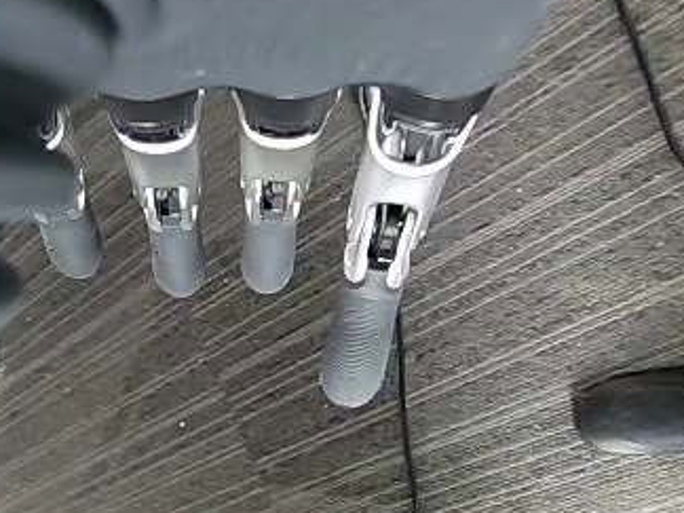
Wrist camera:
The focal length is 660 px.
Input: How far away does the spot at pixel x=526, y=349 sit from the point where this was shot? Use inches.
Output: The spot at pixel x=526, y=349 sits about 23.8 in away.
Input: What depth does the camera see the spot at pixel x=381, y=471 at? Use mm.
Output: It's roughly 637 mm from the lens.
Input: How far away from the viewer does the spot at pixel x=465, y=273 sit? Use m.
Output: I'd estimate 0.623 m.
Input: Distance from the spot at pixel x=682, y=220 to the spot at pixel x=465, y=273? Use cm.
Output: About 15.8 cm, straight-line.
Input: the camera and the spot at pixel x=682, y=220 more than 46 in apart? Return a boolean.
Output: False
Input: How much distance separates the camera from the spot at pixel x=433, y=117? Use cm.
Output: Estimated at 11.8 cm.
